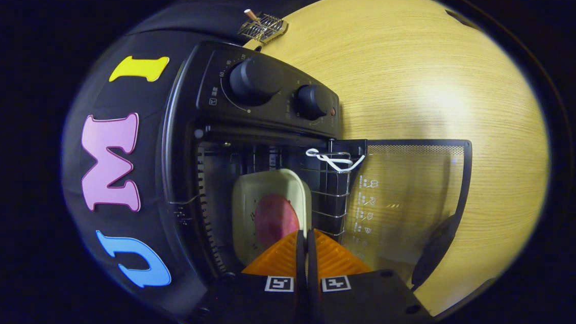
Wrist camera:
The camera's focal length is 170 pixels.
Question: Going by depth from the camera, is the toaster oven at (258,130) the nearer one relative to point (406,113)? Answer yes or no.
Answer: Yes

